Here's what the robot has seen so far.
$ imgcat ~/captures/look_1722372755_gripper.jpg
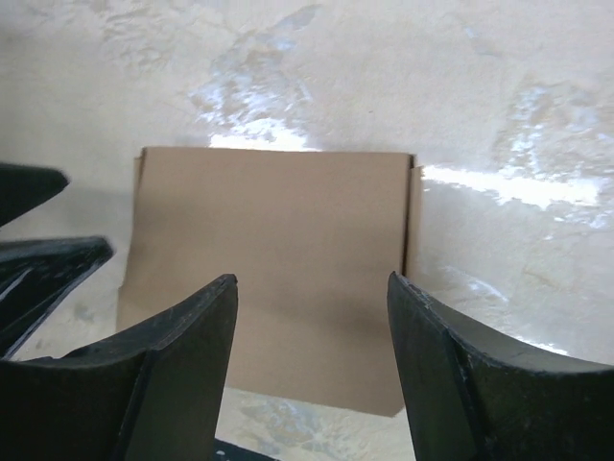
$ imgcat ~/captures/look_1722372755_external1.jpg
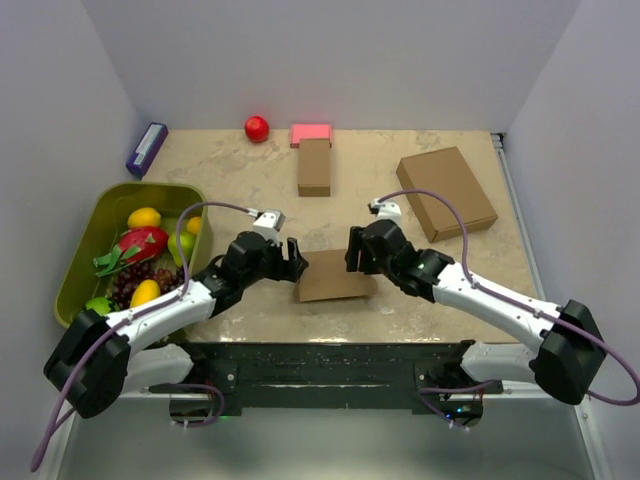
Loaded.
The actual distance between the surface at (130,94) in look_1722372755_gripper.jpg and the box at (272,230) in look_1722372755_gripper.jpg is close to 8 inches.
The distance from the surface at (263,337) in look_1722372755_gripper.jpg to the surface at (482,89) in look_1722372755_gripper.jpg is 8 inches.
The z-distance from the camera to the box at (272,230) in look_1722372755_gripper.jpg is 9 inches.
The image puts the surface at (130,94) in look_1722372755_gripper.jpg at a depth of 12 inches.
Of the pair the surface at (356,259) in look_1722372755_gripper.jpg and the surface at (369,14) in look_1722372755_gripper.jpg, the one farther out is the surface at (369,14) in look_1722372755_gripper.jpg.
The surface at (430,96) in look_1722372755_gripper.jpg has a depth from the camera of 10 inches.
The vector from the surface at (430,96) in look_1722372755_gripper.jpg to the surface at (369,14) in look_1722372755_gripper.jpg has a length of 3 inches.
